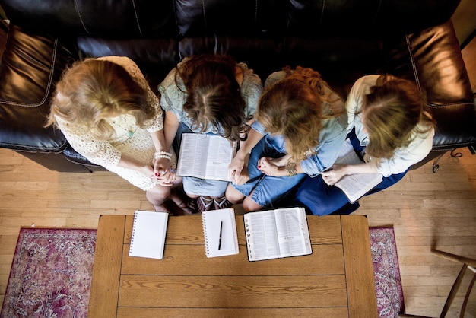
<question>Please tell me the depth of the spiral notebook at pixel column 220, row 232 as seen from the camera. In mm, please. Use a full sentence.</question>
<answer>The camera is separated from the spiral notebook at pixel column 220, row 232 by 1656 millimeters.</answer>
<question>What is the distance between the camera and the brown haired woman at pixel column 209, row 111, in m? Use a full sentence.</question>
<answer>The estimated depth of the brown haired woman at pixel column 209, row 111 from the camera is 1.422 meters.</answer>
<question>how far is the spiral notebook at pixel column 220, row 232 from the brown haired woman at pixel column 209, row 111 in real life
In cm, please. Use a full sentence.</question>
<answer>The actual distance between the brown haired woman at pixel column 209, row 111 and the spiral notebook at pixel column 220, row 232 is close to 55.9 centimeters.</answer>
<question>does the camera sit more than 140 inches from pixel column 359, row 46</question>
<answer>No.</answer>
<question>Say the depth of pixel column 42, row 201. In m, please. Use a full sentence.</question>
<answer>The range from the camera to pixel column 42, row 201 is 2.227 meters.</answer>
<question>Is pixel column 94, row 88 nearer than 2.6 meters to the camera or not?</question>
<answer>Yes.</answer>
